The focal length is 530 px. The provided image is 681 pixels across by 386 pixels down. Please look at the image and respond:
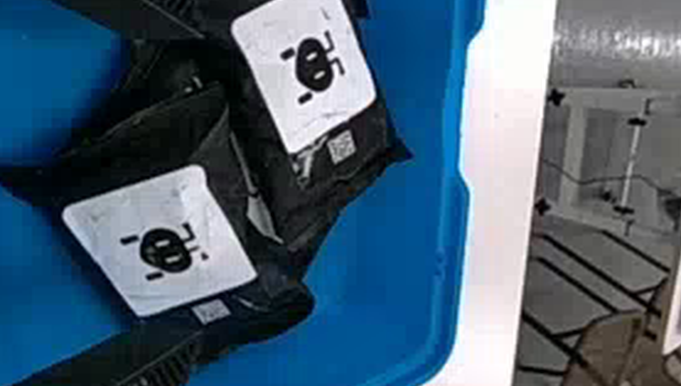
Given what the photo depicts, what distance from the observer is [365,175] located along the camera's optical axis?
29.3 centimetres

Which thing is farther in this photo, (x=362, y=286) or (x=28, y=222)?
(x=362, y=286)

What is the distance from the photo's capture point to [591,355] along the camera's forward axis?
57.85 inches

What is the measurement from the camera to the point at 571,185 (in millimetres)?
1216

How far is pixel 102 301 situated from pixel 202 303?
0.164ft

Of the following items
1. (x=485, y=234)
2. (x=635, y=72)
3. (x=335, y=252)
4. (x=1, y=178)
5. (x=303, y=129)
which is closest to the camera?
(x=1, y=178)

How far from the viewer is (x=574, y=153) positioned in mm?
1221

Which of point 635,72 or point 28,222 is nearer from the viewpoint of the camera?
point 28,222

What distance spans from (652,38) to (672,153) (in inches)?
20.65

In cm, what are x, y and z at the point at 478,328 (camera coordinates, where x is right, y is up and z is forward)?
(12.6, -12.3, 47.5)

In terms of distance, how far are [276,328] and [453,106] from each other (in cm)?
15.0

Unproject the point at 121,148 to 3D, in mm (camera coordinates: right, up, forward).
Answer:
(-85, 17, 218)

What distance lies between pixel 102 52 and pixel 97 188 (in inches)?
2.41

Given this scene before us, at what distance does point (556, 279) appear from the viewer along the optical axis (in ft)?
6.783

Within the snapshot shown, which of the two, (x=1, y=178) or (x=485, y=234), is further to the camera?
(x=485, y=234)

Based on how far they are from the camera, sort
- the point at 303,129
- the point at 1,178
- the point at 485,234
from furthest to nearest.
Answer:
the point at 485,234 > the point at 303,129 > the point at 1,178

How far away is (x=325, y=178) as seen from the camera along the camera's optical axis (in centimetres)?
27.2

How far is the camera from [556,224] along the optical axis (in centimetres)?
198.2

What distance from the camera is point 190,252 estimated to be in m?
0.233

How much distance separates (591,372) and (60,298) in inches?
52.52

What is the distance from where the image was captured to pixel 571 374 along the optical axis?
1383 millimetres

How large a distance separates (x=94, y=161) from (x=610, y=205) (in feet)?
7.713

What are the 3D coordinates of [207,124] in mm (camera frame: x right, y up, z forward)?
(-52, 28, 219)
